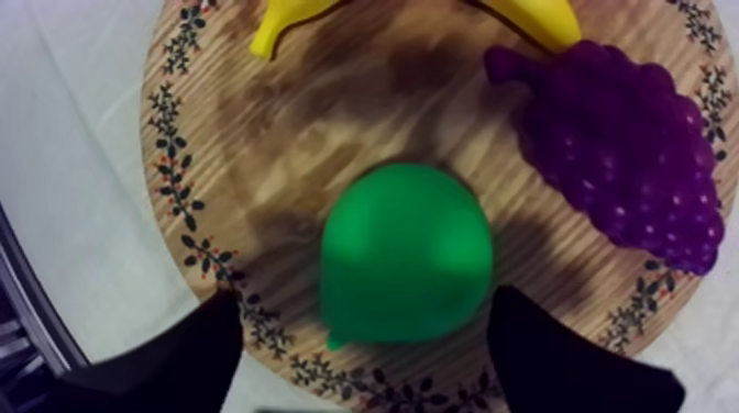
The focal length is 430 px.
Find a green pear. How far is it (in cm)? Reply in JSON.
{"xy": [405, 253], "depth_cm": 13.4}
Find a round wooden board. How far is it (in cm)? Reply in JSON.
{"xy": [176, 143], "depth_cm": 19.4}
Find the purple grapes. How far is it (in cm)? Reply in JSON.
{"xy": [627, 154], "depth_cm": 12.6}
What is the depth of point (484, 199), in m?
0.182
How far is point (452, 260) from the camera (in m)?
0.134
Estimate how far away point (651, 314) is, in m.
0.164
